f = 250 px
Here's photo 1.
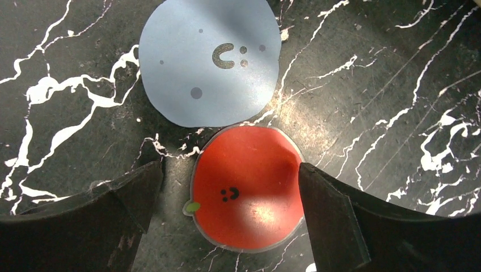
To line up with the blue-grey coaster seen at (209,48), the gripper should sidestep left.
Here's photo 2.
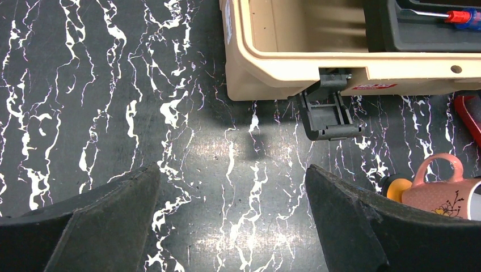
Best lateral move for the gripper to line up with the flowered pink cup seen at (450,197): right.
